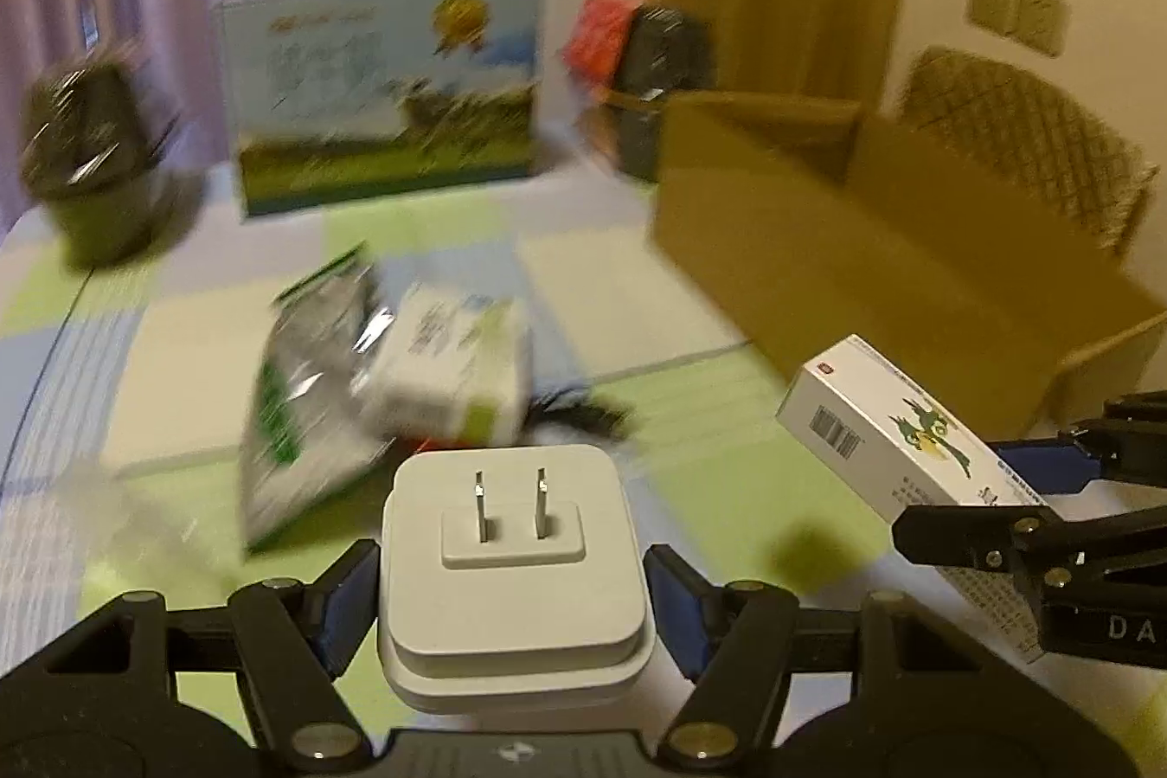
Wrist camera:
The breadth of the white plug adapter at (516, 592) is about 54 mm.
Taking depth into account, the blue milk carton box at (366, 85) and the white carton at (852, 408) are 469 mm apart.
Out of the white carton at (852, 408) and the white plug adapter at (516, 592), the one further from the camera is the white carton.
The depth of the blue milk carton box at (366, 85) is 490 mm.
